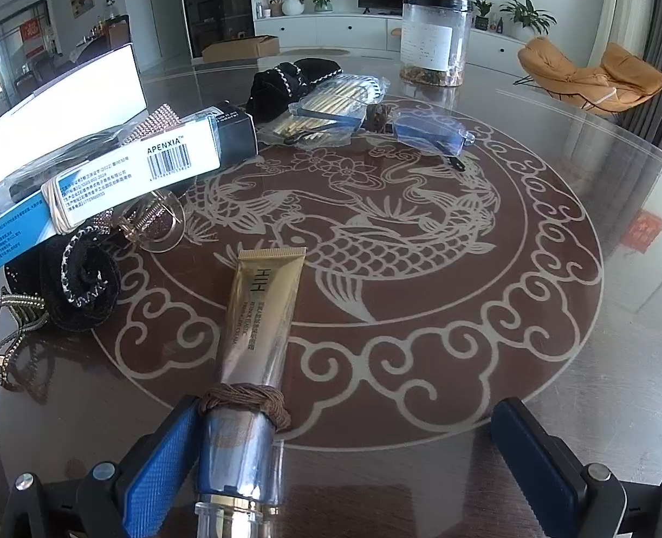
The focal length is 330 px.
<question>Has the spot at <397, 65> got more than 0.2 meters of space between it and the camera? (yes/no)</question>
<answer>Yes.</answer>
